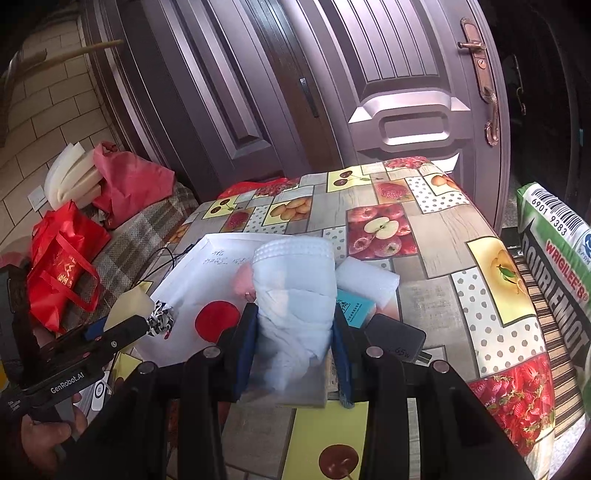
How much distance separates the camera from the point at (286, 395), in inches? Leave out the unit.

3.3

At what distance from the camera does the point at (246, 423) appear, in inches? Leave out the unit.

8.1

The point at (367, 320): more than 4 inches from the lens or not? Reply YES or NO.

YES.

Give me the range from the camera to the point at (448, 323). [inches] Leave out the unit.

8.8

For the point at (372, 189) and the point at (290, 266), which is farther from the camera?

point at (372, 189)

